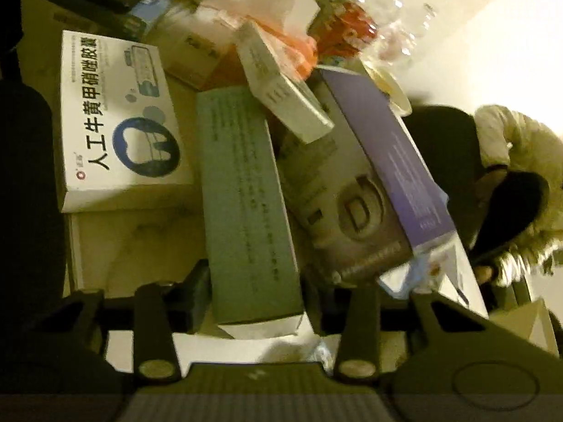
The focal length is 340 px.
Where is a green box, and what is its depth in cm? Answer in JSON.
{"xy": [243, 200], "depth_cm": 15.8}
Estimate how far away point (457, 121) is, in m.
0.898
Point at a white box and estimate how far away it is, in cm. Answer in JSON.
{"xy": [117, 121], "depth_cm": 18.0}
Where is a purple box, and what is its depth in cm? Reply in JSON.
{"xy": [369, 181], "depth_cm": 20.6}
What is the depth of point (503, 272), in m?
0.784
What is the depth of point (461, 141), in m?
0.884
